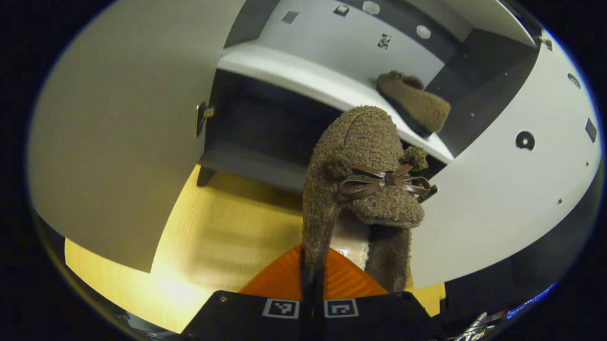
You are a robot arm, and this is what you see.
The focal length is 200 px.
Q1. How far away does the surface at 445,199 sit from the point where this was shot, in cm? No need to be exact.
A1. Roughly 32 cm.

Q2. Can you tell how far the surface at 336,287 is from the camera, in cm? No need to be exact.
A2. 9 cm, roughly.

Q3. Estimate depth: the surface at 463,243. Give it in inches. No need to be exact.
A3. 10 in, roughly.

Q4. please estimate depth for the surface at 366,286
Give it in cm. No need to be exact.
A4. 8 cm from the camera.

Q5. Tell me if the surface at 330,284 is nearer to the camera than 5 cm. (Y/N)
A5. N

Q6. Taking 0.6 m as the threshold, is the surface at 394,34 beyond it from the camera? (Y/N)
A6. N

